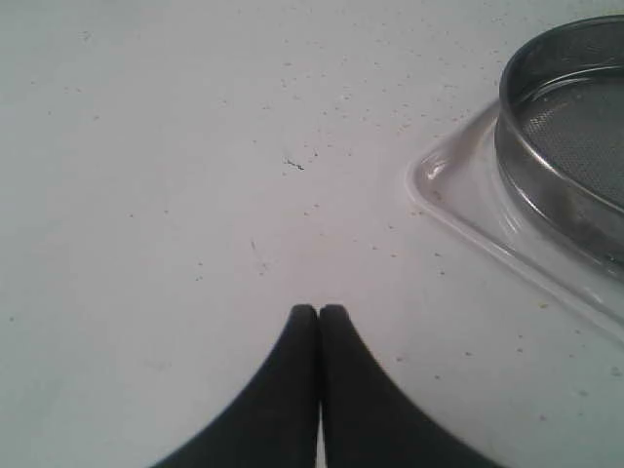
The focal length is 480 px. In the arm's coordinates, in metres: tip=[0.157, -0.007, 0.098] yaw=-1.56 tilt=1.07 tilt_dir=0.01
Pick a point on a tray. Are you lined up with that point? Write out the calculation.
Tray: pixel (458, 190)
Going straight down, the gripper lands at: (310, 456)
Gap right in the picture ≈ 0.091 m
Gap up in the picture ≈ 0.150 m
Picture right, in the arm's axes = (cos(yaw), sin(yaw)) = (cos(-1.56), sin(-1.56)) = (0.011, -1.000)
Picture up, in the arm's axes = (-sin(yaw), cos(yaw)) = (1.000, 0.011)
Move = gap right × picture right + gap up × picture up = 0.091 × (0.011, -1.000) + 0.150 × (1.000, 0.011) = (0.151, -0.089) m
New position = tip + move = (0.157, -0.007) + (0.151, -0.089) = (0.308, -0.096) m
Distance to move = √(0.151² + (-0.089)²) = 0.175 m
Lined up (within 0.02 m)? 0.175 ≥ 0.02, so no
